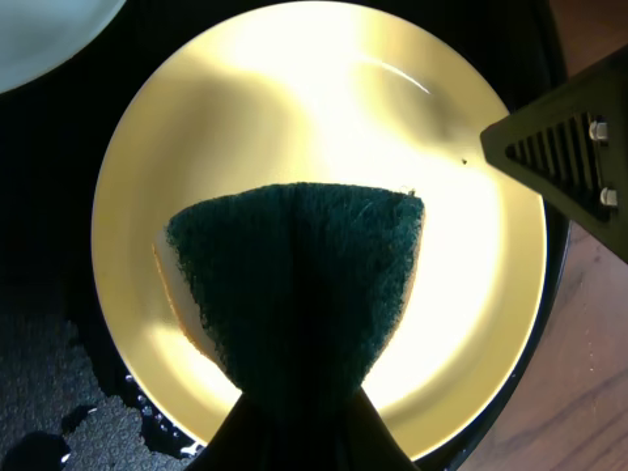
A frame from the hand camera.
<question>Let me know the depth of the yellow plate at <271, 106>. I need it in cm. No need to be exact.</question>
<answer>It's about 18 cm away.</answer>
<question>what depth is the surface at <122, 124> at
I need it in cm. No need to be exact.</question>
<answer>It's 15 cm away.</answer>
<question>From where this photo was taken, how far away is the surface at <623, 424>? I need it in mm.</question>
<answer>It's roughly 235 mm from the lens.</answer>
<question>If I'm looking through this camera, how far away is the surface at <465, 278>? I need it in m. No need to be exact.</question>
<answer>It's roughly 0.21 m from the lens.</answer>
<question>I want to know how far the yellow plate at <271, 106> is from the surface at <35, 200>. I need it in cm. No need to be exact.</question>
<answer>10 cm or so.</answer>
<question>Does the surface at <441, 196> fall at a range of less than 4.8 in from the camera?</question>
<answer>no</answer>
